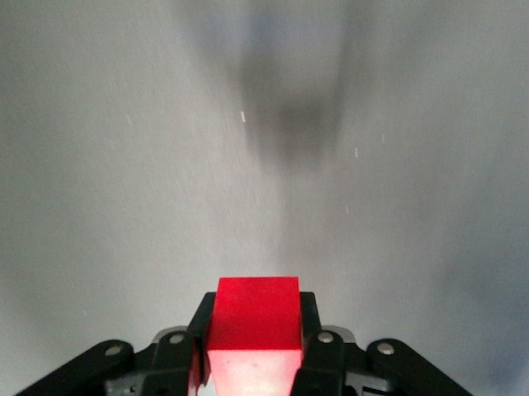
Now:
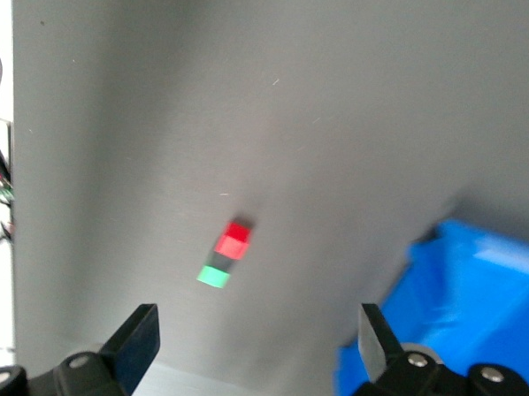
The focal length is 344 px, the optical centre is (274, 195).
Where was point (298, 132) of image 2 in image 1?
[336, 187]
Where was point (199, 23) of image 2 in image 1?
[44, 74]
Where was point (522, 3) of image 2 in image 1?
out of view
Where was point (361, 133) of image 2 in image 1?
[468, 142]
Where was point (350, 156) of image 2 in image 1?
[457, 189]
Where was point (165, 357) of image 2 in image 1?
out of view
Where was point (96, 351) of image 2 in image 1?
on the gripper
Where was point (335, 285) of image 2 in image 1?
[484, 366]
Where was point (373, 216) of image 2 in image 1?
out of view
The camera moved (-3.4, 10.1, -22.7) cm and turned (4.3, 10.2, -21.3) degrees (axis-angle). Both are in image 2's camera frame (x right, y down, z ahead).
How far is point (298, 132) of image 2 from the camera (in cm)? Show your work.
Same point in image 1: (336, 187)
Lens distortion: small
Corrected for the turn = (336, 187) rotated by (-4.3, -10.2, 21.3) degrees = (270, 224)
Shift in y = 224 - 132 = 92 px
Pixels from centre = 224 - 195 = 29 px
Depth = (focal length * move down - pixels from centre * move ahead) / shift = (344 * 10.1 - 29 * (-22.7)) / 92 = (3474.4 - (-658.3)) / 92 = 4132.7 / 92 = 44.9 cm
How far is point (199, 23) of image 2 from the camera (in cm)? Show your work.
Same point in image 1: (44, 74)
Lens distortion: small
Corrected for the turn = (44, 74) rotated by (-4.3, -10.2, 21.3) degrees = (20, -6)
Shift in x = 20 - 199 = -179 px
Pixels from centre = 20 - 274 = -254 px
Depth = (focal length * move right - pixels from centre * move ahead) / shift = (344 * (-3.4) - (-254) * (-22.7)) / (-179) = (-1169.6 - 5765.8) / (-179) = -6935.4 / (-179) = 38.7 cm
